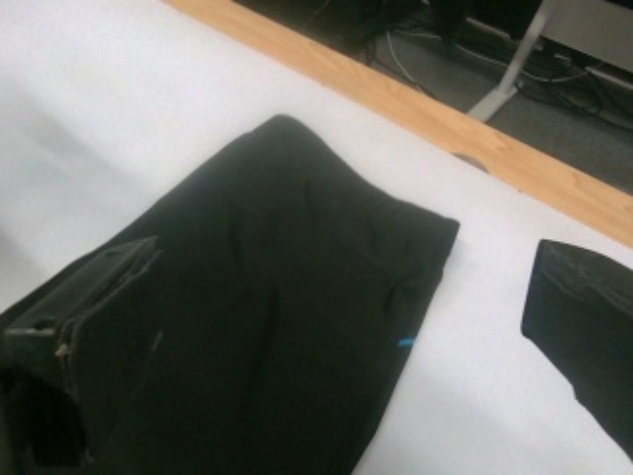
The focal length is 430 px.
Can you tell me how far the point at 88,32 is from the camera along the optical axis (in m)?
0.418

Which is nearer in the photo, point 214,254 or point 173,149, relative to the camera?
point 214,254

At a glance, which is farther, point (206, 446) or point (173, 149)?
point (173, 149)

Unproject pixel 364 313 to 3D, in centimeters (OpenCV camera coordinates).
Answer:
(2.8, 4.4, 25.2)

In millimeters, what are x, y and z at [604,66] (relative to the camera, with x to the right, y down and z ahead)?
(1141, -680, 1740)

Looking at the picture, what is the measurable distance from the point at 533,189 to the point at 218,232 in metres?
0.285

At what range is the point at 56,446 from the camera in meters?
0.060

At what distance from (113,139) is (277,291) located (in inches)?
7.28

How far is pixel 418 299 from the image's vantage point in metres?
0.261

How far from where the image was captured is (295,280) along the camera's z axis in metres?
0.261

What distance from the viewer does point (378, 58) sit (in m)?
1.703

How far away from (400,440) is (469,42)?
195.3 centimetres

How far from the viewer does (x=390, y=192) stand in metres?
0.330

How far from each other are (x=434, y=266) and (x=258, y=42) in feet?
1.168

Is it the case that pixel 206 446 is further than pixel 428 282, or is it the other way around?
pixel 428 282

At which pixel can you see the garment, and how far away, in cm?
(297, 228), 28.3 cm

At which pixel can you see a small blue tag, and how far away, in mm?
(406, 343), 244 mm

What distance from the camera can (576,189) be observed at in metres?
0.399

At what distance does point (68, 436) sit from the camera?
0.060 m
